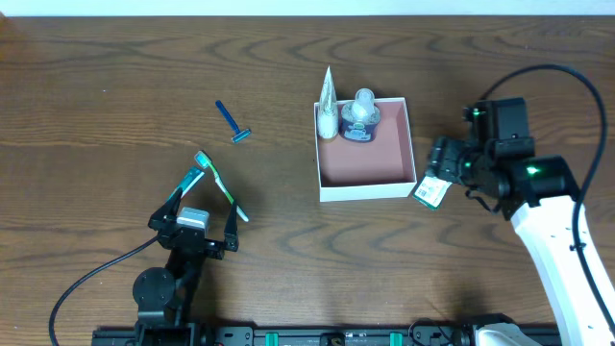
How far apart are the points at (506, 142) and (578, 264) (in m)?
0.169
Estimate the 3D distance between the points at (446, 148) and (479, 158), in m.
0.068
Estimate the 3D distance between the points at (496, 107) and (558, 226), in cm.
16.5
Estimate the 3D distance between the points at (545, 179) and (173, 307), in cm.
50.6
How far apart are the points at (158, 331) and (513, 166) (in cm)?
53.8
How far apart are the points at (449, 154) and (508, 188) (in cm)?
17.2
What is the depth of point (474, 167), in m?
0.613
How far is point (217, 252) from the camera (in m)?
0.693
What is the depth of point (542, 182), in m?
0.489
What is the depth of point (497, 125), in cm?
55.1
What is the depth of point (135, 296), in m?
0.587
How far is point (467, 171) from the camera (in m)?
0.633
